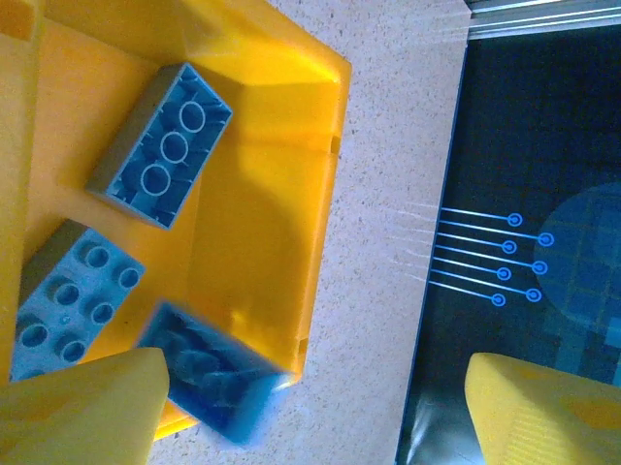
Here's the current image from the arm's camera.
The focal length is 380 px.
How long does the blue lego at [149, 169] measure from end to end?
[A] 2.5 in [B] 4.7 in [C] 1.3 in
A
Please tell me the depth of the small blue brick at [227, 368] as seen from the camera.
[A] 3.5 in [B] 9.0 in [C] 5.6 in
C
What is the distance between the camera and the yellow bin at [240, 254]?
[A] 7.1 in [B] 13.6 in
A
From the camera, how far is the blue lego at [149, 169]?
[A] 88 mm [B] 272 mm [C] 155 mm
C
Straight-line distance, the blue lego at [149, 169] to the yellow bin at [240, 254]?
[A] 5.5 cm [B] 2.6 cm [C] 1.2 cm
A
